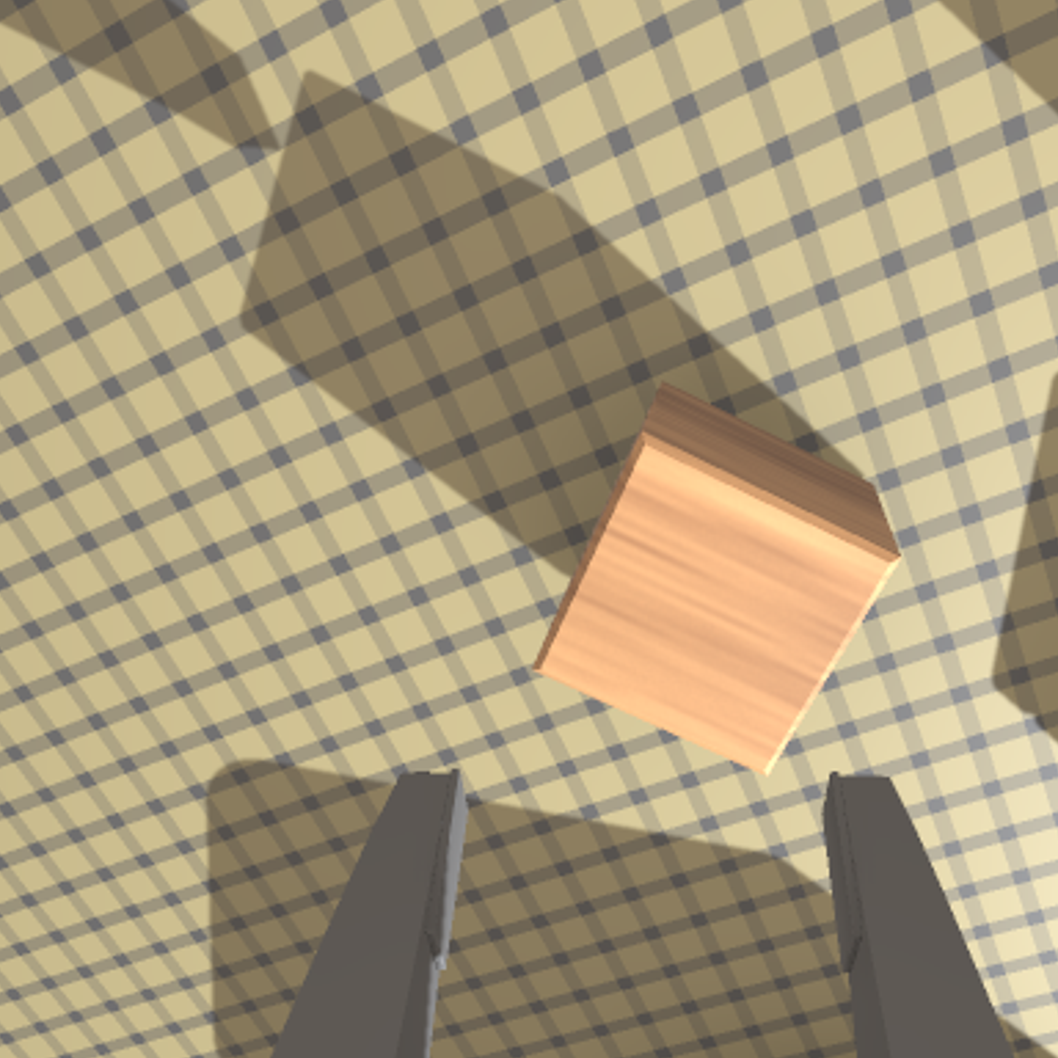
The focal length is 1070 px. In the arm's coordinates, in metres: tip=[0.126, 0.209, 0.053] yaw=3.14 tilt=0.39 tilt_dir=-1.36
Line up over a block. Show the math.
Block: at (720, 582)
Where the gripper would land: (662, 687)
Offset right in the picture ≈ 0.009 m
Offset up in the picture ≈ 0.018 m
Picture right, in the arm's axes = (cos(yaw), sin(yaw)) = (cos(3.14), sin(3.14)) = (-1.000, 0.002)
Picture up, in the arm's axes = (-sin(yaw), cos(yaw)) = (-0.002, -1.000)
Move = offset right * picture right + offset up * picture up = 0.009 * (-1.000, 0.002) + 0.018 * (-0.002, -1.000) = (-0.009, -0.018) m
Goal = tip + move = (0.126, 0.209) + (-0.009, -0.018) = (0.117, 0.191) m
Distance to move = sqrt((-0.009)^2 + (-0.018)^2) = 0.02012 m
Lined up before moving (within 0.02 m)? 0.02012 >= 0.02, so no
